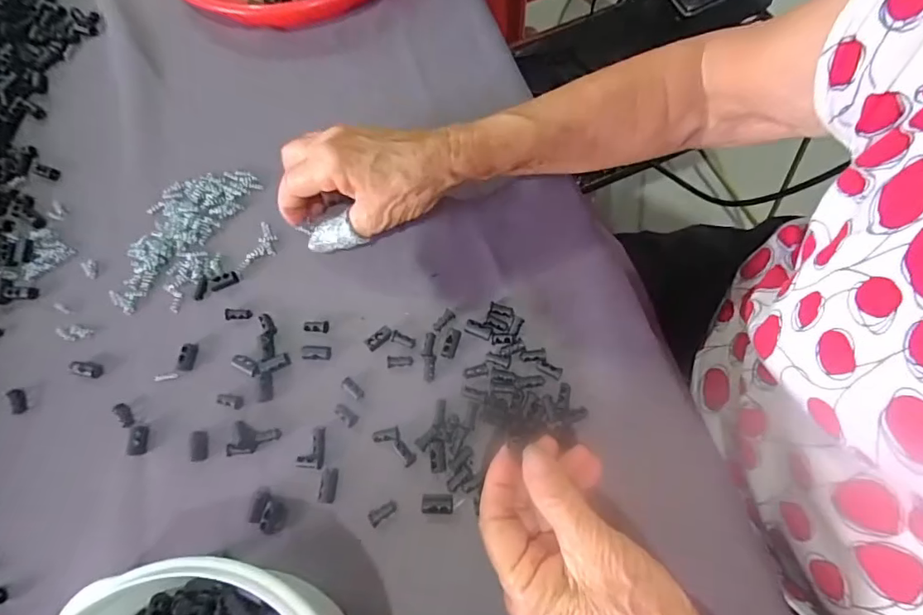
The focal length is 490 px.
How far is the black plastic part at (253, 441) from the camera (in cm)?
30.8
